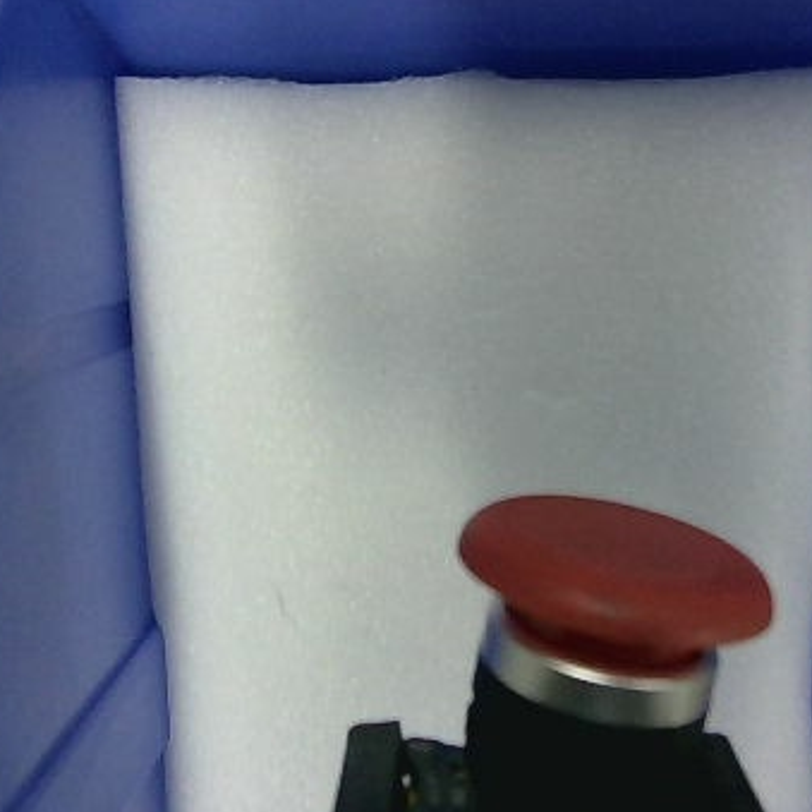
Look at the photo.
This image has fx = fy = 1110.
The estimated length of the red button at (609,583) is 4.2 cm.
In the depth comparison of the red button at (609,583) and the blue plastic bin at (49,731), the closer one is the red button.
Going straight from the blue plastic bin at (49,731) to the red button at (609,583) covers 14.1 cm.
